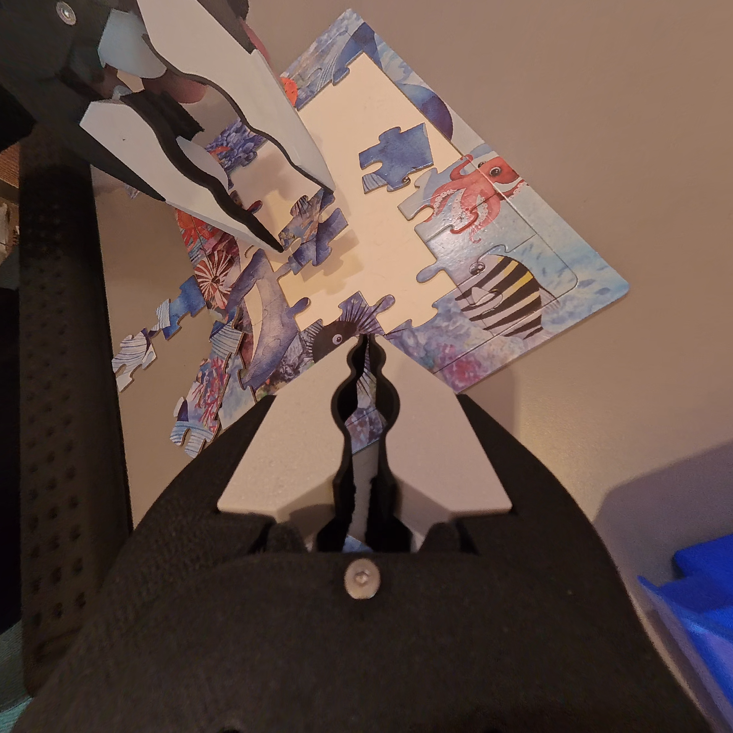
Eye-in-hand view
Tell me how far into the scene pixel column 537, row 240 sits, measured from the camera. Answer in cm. 15.9
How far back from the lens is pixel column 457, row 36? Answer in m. 0.202
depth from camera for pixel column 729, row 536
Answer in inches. 4.4
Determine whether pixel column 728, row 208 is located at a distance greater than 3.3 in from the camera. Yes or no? yes
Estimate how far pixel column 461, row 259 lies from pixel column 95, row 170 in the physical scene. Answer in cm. 43.0
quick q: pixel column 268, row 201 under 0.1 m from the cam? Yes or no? no
